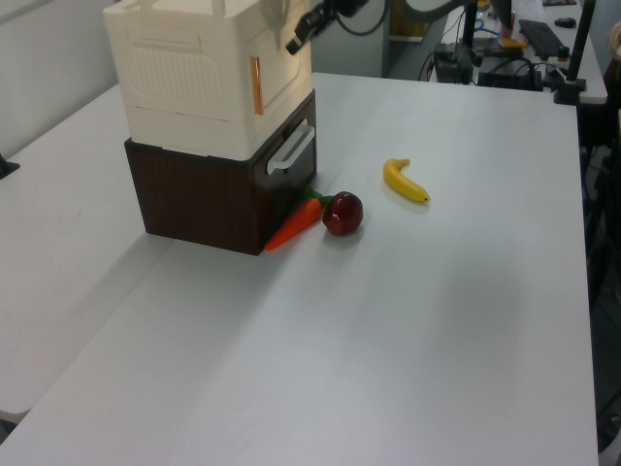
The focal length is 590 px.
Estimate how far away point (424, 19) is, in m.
0.872
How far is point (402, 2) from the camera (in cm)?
86.4
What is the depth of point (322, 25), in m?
1.028
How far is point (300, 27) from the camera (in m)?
1.018
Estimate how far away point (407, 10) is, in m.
0.869
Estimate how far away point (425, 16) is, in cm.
86.1
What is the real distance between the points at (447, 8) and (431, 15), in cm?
2.5
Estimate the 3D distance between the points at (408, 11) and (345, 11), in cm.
15.7
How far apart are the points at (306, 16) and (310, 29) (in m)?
0.022
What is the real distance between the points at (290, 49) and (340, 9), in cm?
13.0
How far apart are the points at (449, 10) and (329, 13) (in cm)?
22.8
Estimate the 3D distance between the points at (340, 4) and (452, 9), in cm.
21.1
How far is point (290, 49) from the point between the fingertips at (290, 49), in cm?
1.5
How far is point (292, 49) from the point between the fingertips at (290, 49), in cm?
1.8
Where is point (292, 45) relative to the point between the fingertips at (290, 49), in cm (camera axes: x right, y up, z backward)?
0.4, 0.1, 1.8
